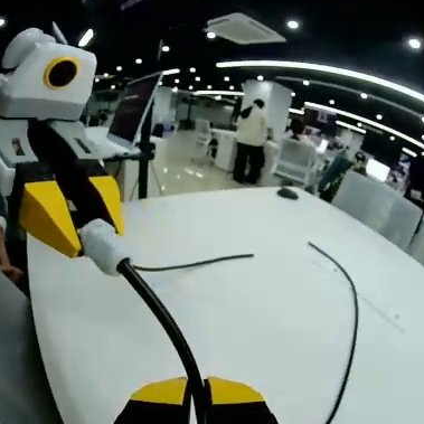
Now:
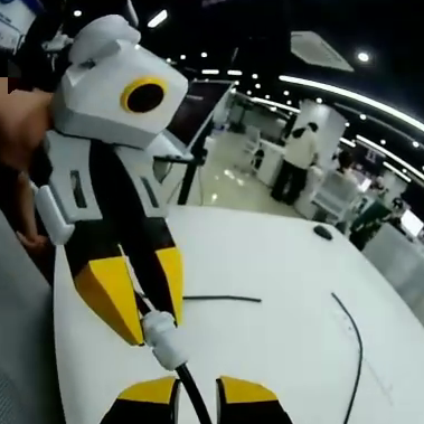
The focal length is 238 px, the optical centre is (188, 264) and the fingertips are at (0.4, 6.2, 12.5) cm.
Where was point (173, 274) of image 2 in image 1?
[109, 195]
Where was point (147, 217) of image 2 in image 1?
[79, 159]
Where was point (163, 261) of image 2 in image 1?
[98, 185]
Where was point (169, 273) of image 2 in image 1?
[104, 194]
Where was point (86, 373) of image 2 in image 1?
[73, 366]
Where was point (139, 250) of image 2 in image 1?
[73, 181]
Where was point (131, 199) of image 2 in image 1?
[64, 149]
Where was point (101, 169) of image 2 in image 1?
[37, 136]
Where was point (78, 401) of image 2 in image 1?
[70, 396]
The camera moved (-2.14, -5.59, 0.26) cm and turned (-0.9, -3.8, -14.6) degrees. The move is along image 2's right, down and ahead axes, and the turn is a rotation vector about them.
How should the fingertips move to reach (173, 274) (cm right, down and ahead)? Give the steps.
In image 1: (109, 195)
Lens distortion: small
Corrected for the turn = (109, 195) rotated by (0.9, 3.8, 14.6) degrees = (146, 177)
Parallax in y = 177 - 274 = -97 px
Pixels from centre = 177 - 264 = -87 px
Depth = (focal length * move down - pixels from centre * move ahead) / parallax = (238 * (-5.59) - (-87) * 0.26) / (-97) = (-1330.42 - (-22.62)) / (-97) = -1307.8 / (-97) = 13.5 cm
Right of the camera = (x - centre x) * depth / focal length = (173 - 188) * 13.5 / 238 = -0.9 cm
Down from the camera = (y - centre y) * depth / focal length = (274 - 264) * 13.5 / 238 = 0.6 cm
From the fingertips = (right, down, depth) - fingertips = (-0.9, 0.6, 13.5) - (0.4, 6.2, 12.5) = (-1.3, -5.6, 1.0) cm
Between the fingers? no
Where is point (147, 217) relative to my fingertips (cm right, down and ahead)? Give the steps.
In image 1: (79, 159)
Lens distortion: too large to triangulate
Depth ≈ 14.2 cm
Right of the camera = (x - centre x) * depth / focal length = (147 - 188) * 14.2 / 238 = -2.4 cm
Down from the camera = (y - centre y) * depth / focal length = (217 - 264) * 14.2 / 238 = -2.8 cm
From the fingertips = (right, down, depth) - fingertips = (-2.4, -2.8, 14.2) - (0.4, 6.2, 12.5) = (-2.8, -9.0, 1.7) cm
Between the fingers? no
